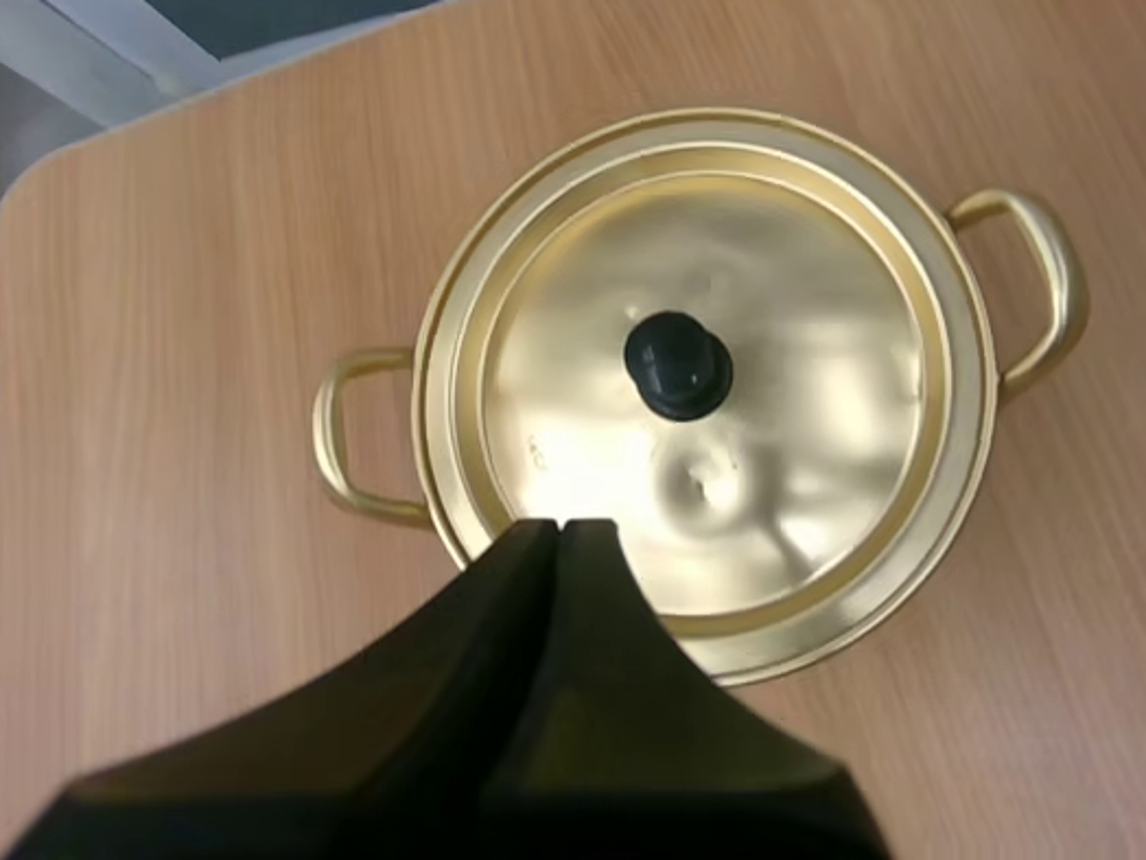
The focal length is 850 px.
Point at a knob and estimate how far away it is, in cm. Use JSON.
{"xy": [679, 364], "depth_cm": 22.3}
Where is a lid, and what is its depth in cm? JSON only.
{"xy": [816, 379], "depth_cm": 24.3}
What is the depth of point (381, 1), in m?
0.466
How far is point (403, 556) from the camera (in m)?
0.331
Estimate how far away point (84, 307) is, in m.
0.407
